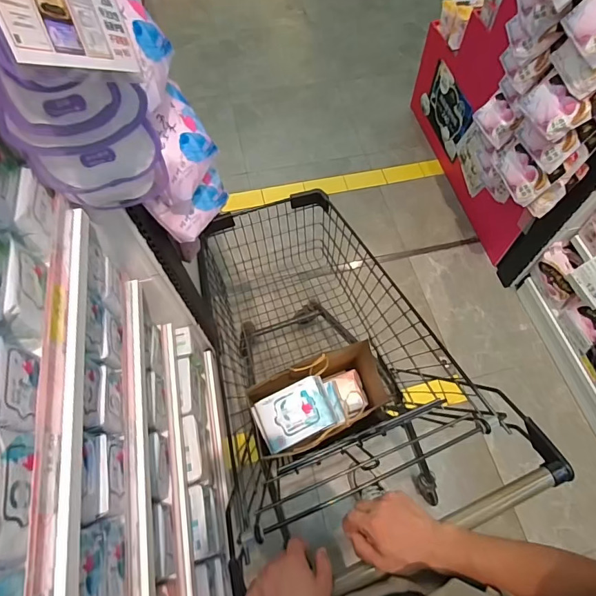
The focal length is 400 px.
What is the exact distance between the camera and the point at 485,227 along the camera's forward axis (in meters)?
1.581

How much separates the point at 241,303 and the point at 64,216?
50.7 centimetres

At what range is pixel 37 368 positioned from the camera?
56.0 cm

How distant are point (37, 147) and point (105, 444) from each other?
45.8 cm

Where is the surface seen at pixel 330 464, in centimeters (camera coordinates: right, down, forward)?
(11.1, 52.9, 130.4)

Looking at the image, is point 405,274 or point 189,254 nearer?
point 189,254

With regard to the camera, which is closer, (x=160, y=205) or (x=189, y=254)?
(x=160, y=205)

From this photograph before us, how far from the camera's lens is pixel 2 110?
0.532 m

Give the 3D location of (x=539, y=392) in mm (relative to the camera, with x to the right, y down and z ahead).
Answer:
(873, 337, 1372)

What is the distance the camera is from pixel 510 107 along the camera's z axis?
3.656ft

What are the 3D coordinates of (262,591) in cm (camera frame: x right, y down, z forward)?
(-3.6, 32.6, 47.0)

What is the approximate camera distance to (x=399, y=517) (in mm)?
477

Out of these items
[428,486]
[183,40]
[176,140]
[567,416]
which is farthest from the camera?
[183,40]

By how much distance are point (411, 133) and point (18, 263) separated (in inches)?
70.91

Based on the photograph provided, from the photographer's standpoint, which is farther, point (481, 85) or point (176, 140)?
point (481, 85)

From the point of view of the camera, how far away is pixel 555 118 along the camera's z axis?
0.925 m

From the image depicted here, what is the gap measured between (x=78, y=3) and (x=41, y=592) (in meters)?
0.618

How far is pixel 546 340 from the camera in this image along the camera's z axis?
4.624ft

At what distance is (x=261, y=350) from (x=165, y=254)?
342 millimetres

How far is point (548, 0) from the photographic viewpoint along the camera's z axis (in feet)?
2.724

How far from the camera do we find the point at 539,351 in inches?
55.62

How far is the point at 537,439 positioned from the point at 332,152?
1552mm

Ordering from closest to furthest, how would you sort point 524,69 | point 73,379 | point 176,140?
point 73,379
point 176,140
point 524,69
